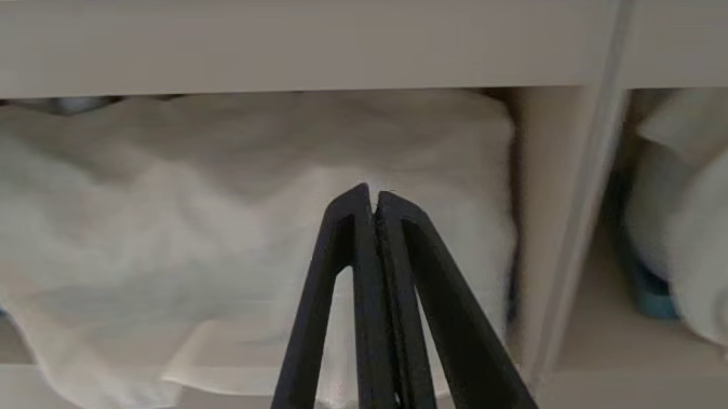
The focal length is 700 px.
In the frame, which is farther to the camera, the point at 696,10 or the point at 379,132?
the point at 379,132

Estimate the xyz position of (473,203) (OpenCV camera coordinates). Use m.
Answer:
(0.125, -0.001, 0.825)

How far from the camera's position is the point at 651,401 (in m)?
0.87

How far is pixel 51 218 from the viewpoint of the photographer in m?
0.84

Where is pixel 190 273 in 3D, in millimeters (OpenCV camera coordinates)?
(-213, 84, 846)

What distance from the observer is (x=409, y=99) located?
87.4 centimetres

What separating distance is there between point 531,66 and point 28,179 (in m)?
0.62

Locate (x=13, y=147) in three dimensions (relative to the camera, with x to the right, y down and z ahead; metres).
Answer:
(-0.442, -0.073, 0.859)

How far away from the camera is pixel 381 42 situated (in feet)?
1.85

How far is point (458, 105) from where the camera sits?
86.3 centimetres

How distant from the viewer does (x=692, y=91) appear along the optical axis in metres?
0.78

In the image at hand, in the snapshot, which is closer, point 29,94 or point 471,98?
point 29,94

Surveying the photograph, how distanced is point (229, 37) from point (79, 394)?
1.755 feet

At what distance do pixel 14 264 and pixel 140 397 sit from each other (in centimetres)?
22.9

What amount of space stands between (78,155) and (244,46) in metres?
0.40

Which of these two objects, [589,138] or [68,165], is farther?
[68,165]

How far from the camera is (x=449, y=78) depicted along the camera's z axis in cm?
58.8

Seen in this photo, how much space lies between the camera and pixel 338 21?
0.55 metres

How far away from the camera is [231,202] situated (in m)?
0.80

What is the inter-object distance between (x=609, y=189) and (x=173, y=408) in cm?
67.7

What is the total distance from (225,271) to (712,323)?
0.58m

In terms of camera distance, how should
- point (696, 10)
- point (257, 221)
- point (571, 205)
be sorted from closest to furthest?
point (696, 10)
point (571, 205)
point (257, 221)

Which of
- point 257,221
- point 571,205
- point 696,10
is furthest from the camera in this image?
point 257,221
